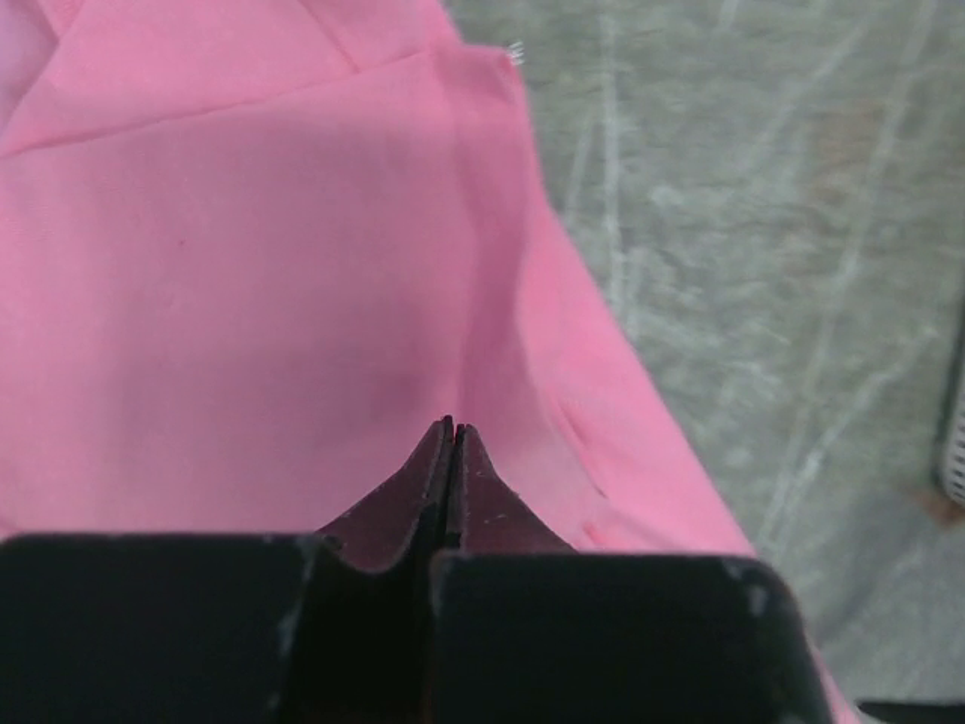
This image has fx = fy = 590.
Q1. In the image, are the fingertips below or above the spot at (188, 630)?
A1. above

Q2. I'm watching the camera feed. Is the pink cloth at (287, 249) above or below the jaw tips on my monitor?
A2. above

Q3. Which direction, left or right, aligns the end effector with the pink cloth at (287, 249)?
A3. left

